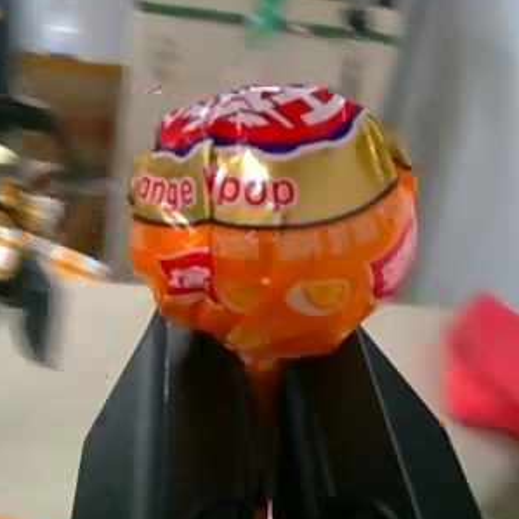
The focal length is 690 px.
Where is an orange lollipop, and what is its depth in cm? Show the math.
Pixel: (276, 223)
Edges: (161, 310), (374, 124)
Apparent span = √((374 − 161)² + (310 − 124)²) = 283 px
Physical span ≈ 2.8 cm
Distance from the camera = focal length × physical span ÷ apparent span = 690 × 2.8 ÷ 283 = 6.8 cm
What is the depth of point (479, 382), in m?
0.612
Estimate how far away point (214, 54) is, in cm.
93.5
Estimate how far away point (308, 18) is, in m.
0.922
